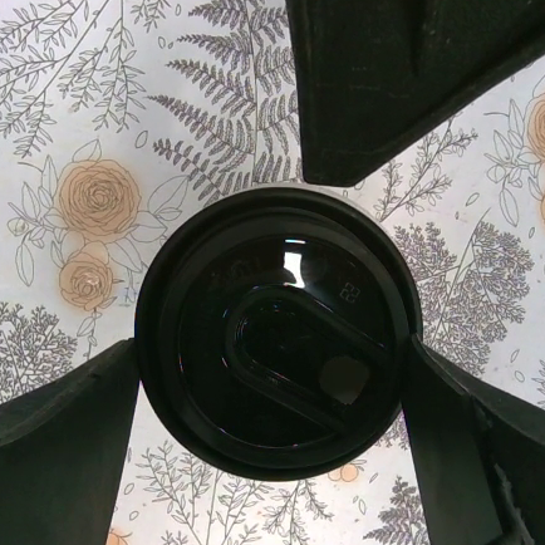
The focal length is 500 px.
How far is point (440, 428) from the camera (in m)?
0.108
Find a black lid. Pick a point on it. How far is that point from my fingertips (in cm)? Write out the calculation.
Where the fingertips would meet: at (270, 351), depth ≈ 14.9 cm
Black lid: at (279, 308), depth ≈ 13.5 cm
Ahead = object depth - fingertip depth = 13.5 - 14.9 = -1.4 cm
Right of the fingertips ≈ 0.2 cm
Down from the fingertips ≈ -1.4 cm
Distance = sqrt(ahead^2 + right^2 + down^2) = sqrt((-1.4)^2 + 0.2^2 + (-1.4)^2) = 2.0 cm
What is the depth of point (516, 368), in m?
0.266
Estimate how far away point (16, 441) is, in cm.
7.5
